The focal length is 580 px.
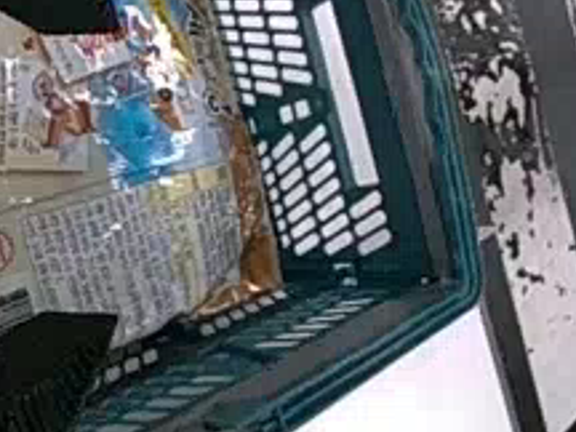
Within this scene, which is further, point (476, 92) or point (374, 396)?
point (476, 92)

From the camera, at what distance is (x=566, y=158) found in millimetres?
1913

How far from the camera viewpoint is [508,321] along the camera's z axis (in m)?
1.690

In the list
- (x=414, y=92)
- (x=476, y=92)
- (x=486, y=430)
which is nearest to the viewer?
(x=414, y=92)

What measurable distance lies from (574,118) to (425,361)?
5.973 feet

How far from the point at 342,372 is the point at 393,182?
9.3 cm

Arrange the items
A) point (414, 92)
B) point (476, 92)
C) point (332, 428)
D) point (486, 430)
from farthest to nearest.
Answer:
1. point (476, 92)
2. point (486, 430)
3. point (332, 428)
4. point (414, 92)

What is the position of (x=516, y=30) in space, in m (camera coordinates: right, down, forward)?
(0.737, -0.599, 1.787)

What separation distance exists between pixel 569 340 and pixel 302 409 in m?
1.944

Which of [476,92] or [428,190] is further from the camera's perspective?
[476,92]

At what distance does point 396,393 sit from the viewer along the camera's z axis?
426 millimetres

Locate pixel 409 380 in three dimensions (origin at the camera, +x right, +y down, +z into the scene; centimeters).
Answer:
(9.0, 12.1, 43.3)

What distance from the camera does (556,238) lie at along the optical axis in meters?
1.853

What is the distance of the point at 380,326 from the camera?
215 millimetres

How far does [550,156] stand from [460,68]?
498 millimetres

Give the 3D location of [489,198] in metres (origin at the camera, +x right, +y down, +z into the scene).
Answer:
(0.593, -0.052, 1.671)

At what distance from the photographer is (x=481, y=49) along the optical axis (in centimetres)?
168.4

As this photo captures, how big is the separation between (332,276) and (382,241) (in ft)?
0.136

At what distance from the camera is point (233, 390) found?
19.3 centimetres

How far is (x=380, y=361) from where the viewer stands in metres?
0.206

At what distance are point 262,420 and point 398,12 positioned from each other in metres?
0.162

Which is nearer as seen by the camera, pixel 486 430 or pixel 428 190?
pixel 428 190

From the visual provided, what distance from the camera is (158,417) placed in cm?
19.2
